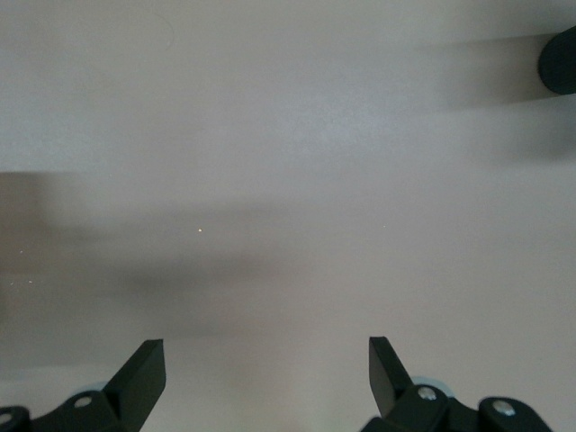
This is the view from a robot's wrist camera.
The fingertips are forty-two centimetres off the tabletop.
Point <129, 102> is zero centimetres above the tabletop.
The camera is fifty-seven centimetres above the tabletop.
